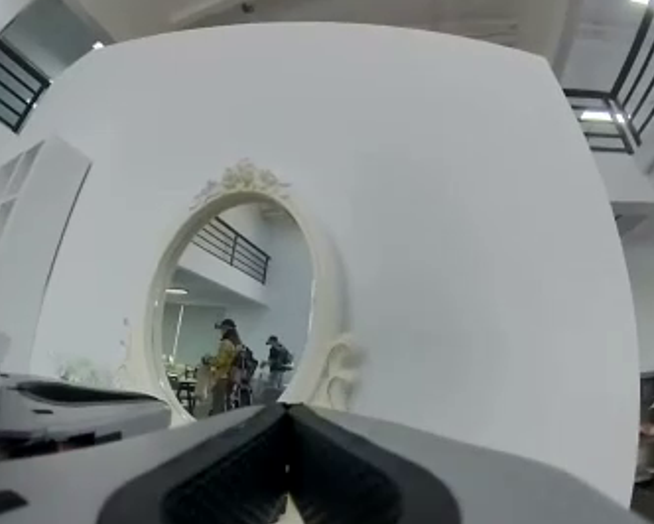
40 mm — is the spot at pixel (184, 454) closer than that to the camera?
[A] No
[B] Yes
[A] No
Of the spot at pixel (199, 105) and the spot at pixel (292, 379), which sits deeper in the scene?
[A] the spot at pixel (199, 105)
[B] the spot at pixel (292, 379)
[A] the spot at pixel (199, 105)
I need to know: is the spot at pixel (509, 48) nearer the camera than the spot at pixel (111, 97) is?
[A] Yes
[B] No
[A] Yes
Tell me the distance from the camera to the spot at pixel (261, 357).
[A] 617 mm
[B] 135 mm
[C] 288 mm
[A] 617 mm
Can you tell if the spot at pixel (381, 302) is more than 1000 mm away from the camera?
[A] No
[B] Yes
[A] No
